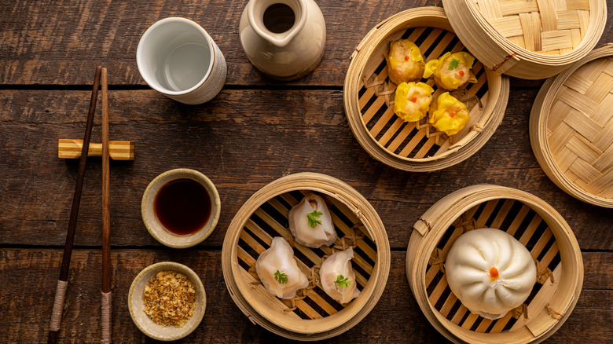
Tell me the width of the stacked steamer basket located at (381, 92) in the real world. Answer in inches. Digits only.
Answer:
6.4
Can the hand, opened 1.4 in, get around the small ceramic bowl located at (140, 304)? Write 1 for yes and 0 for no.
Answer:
0
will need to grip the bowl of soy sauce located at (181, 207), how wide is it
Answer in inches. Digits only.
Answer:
3.2
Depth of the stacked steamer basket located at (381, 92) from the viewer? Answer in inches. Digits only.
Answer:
17.8
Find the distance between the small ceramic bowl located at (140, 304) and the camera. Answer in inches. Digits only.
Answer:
17.4
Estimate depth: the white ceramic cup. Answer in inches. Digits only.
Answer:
17.1
